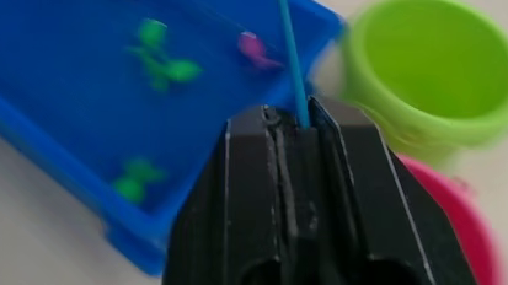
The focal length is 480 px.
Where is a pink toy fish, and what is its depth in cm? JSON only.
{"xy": [251, 47], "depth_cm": 34.5}
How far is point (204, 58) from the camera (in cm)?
34.8
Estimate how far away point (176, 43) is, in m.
0.354
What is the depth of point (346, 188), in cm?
6.5
